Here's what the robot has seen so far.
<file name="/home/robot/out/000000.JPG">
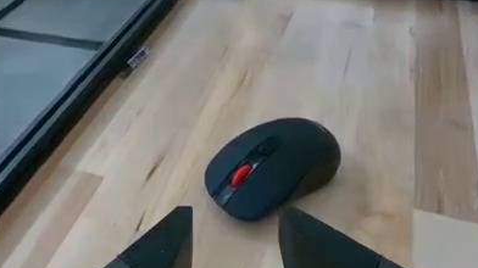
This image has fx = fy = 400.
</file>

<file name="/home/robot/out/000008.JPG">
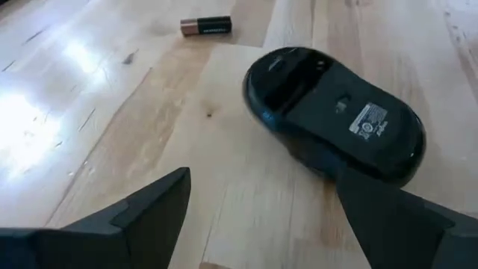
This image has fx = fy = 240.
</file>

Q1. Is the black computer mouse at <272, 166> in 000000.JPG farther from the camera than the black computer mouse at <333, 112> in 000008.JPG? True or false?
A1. true

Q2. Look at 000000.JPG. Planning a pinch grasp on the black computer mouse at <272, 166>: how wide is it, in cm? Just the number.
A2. 5.7

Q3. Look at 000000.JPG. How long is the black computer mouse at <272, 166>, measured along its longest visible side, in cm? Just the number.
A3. 9.5

